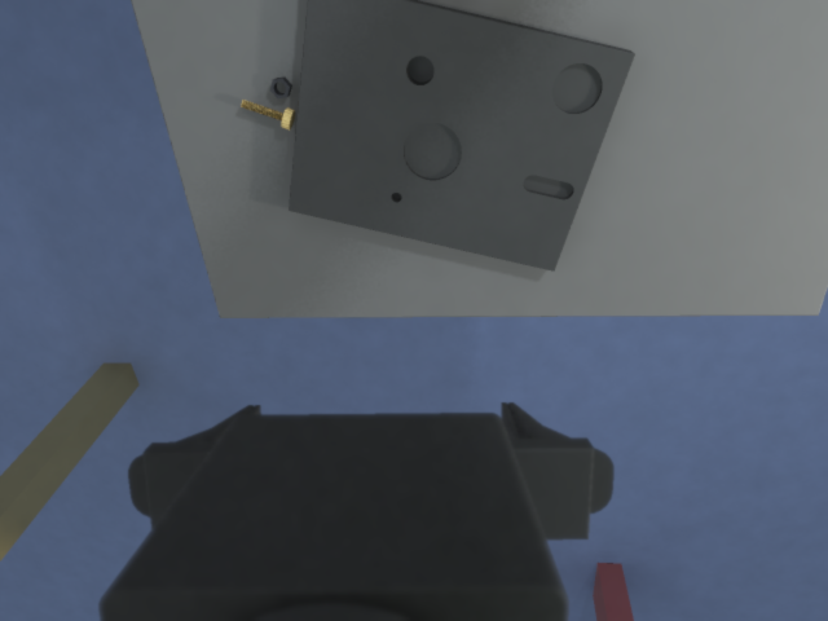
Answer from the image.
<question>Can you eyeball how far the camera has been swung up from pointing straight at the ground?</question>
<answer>~32°.</answer>
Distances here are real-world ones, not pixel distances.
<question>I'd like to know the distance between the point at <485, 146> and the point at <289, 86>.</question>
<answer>~145 millimetres.</answer>
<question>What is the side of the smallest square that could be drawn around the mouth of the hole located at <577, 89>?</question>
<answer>~32 millimetres.</answer>
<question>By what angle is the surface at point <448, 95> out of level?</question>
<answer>~0°.</answer>
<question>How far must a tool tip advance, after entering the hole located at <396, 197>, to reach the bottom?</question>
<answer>~7 millimetres.</answer>
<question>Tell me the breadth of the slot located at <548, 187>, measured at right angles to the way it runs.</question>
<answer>~13 millimetres.</answer>
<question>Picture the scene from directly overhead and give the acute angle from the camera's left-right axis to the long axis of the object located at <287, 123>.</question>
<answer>~17°.</answer>
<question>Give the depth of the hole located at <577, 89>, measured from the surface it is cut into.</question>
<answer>~4 millimetres.</answer>
